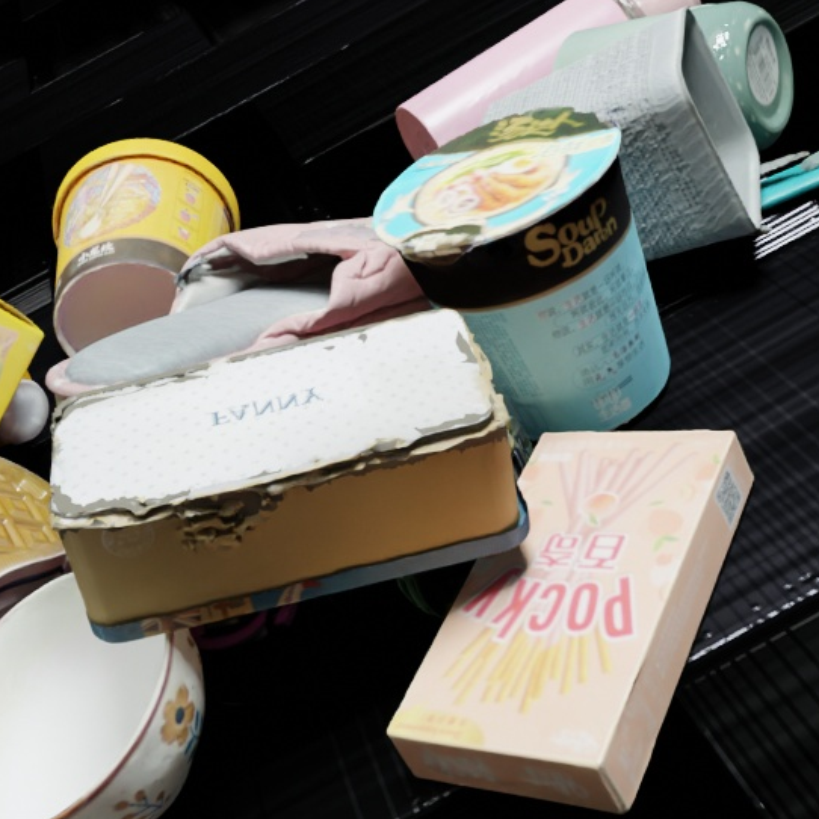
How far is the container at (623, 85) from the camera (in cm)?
66.7
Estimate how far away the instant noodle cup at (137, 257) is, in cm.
84.6
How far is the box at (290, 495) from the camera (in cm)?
52.2
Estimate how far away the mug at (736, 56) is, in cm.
76.0
